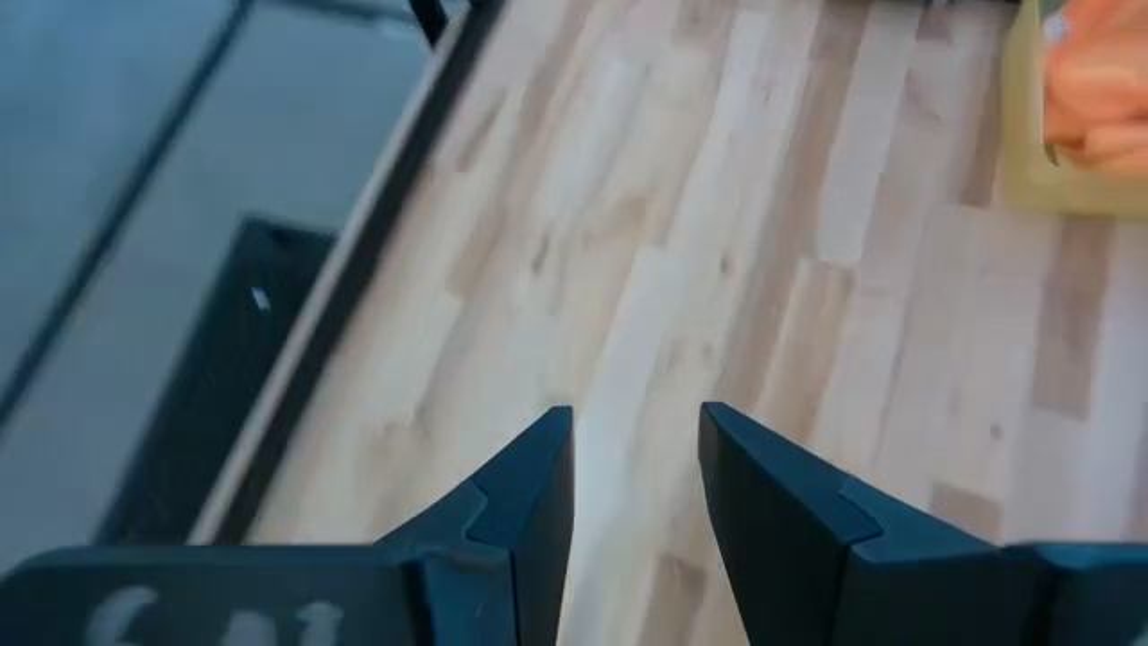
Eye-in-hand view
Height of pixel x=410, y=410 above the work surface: 0.0 inches
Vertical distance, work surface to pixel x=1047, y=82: 2.5 inches
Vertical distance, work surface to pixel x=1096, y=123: 2.8 inches
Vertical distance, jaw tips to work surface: 13.9 inches
